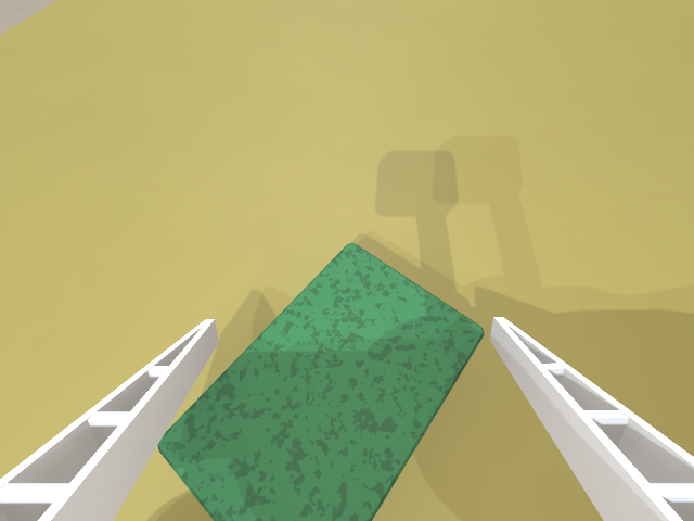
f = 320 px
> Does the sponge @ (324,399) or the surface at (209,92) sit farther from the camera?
the surface at (209,92)
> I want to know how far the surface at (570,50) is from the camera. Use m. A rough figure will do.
0.27 m
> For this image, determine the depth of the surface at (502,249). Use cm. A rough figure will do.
17 cm
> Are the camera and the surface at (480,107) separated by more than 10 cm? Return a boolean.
true
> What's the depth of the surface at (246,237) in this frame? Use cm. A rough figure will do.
17 cm
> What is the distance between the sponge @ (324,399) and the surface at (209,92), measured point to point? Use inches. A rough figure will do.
10 in
